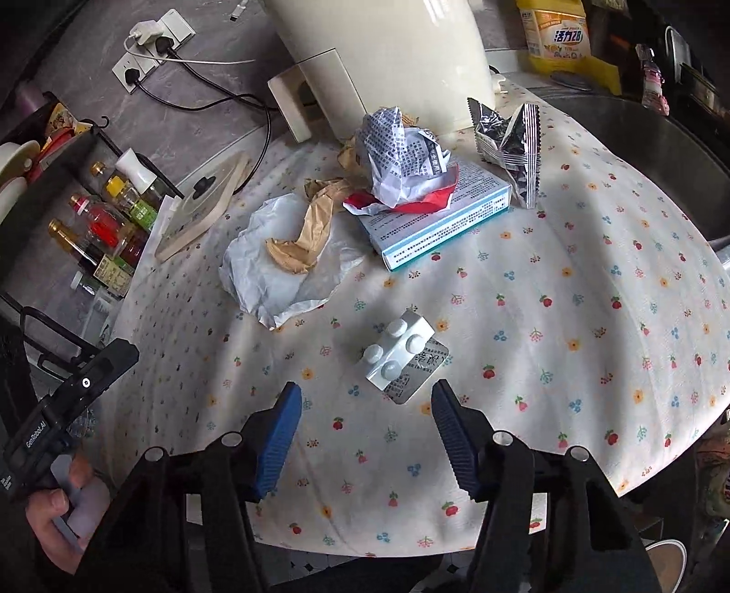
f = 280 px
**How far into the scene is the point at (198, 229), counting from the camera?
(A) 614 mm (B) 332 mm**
B

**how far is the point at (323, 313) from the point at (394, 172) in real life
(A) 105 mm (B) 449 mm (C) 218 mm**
A

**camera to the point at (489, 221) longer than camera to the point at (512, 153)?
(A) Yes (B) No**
A

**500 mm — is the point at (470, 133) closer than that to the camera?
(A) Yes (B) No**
A

